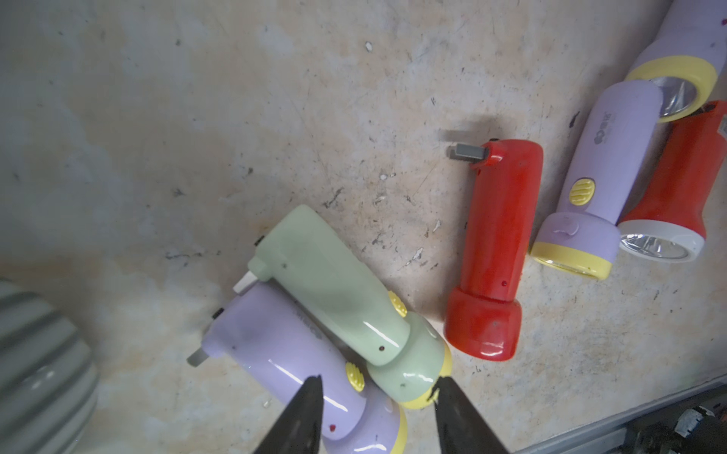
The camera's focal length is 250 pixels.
(1) How far back from the lens is the lilac flashlight at pixel 283,354 in centimetres? A rough figure will do. Reply in plain English.
Solution: Somewhere near 12 centimetres.
(2) How much is the distance from the green flashlight at pixel 334,287 to the point at 366,51 in centimetres? A rough figure will do. Reply in plain English.
Solution: Roughly 12 centimetres in a straight line.
(3) distance from camera to the green flashlight at pixel 334,287 in centimetres? A rough figure will do. Reply in plain English.
Solution: I'd estimate 12 centimetres.
(4) How much is the distance from the lilac flashlight at pixel 283,354 to the point at 79,384 in centimetres? A rough figure will do. Reply in plain English.
Solution: Looks like 8 centimetres.
(5) If I'm looking through this camera, how far away is the point at 78,278 in centimetres? A rough figure will do. Reply in plain English.
Solution: Somewhere near 12 centimetres.
(6) Depth estimate for the point at 576,195, please. (Unit: centimetres) A rough figure will do. Reply in plain English.
Solution: I'd estimate 17 centimetres.
